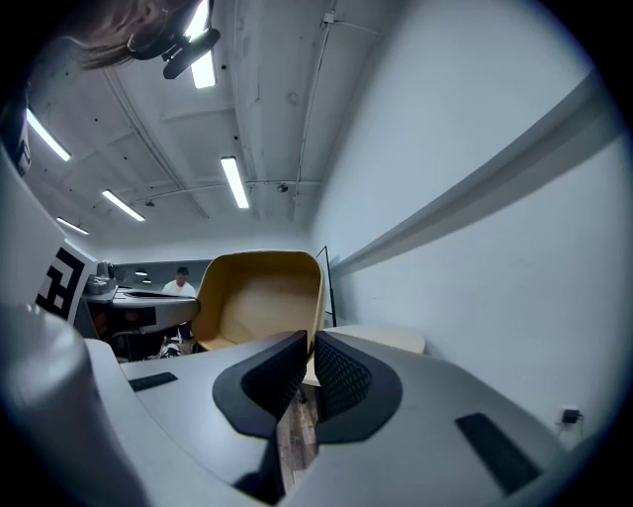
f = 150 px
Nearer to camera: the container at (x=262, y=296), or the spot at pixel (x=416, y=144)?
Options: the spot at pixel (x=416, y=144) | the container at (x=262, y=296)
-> the container at (x=262, y=296)
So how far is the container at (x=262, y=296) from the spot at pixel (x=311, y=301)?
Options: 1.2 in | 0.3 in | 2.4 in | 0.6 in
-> 2.4 in
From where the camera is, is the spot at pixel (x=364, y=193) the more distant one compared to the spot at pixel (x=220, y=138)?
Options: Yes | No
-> No
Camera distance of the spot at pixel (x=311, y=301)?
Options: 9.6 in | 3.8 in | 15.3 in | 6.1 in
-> 6.1 in
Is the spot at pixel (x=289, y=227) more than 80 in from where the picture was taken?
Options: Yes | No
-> Yes
